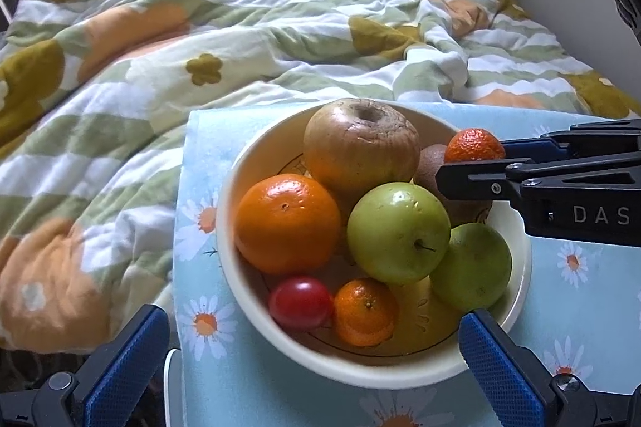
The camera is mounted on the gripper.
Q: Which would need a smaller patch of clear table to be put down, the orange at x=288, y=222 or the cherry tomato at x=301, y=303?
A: the cherry tomato
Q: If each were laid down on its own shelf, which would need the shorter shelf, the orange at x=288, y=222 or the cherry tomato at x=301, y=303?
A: the cherry tomato
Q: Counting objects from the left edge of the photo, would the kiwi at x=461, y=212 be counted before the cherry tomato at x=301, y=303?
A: no
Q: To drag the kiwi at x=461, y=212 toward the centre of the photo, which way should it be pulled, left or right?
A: left
